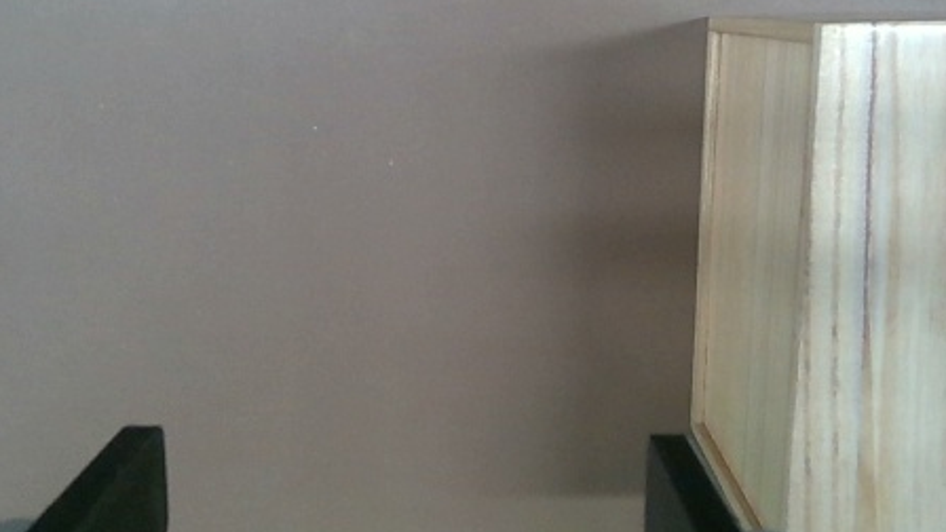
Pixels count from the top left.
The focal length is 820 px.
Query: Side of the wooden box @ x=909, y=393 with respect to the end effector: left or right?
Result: Right.
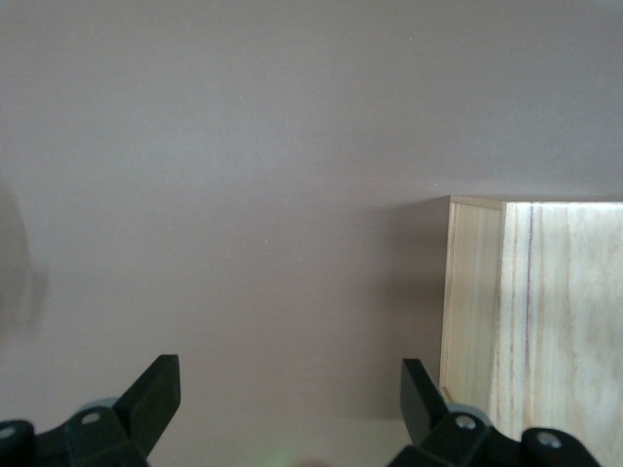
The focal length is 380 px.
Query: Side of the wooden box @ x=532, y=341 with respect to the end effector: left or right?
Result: Right.
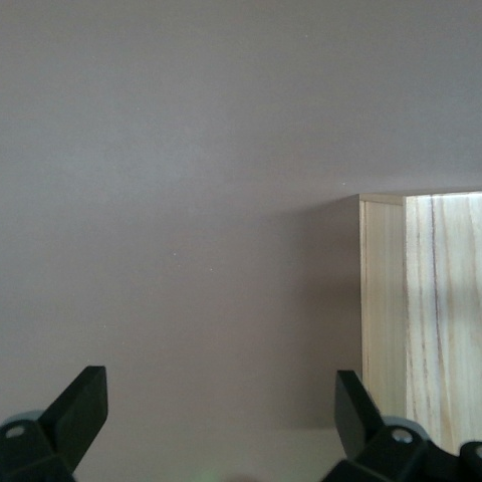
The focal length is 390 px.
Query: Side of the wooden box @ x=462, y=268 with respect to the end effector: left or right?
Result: Right.
